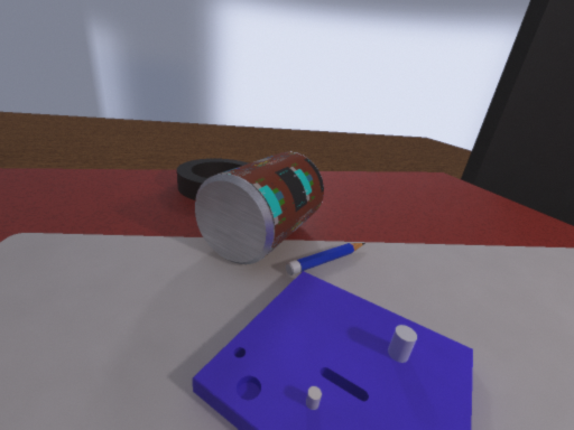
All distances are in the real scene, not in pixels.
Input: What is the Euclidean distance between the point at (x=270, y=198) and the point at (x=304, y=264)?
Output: 6 cm
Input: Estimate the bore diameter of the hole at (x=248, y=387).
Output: 1 cm
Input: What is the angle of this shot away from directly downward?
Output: 65°
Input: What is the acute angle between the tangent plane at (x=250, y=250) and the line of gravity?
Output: 0°
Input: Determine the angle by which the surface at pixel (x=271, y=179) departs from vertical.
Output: 61°
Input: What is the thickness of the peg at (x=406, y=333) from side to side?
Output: 1 cm
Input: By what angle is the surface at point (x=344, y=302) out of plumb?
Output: 90°
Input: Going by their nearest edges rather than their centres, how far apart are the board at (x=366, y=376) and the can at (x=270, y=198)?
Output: 3 cm
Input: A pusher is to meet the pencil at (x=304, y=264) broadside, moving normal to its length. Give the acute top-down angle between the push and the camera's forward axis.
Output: 35°
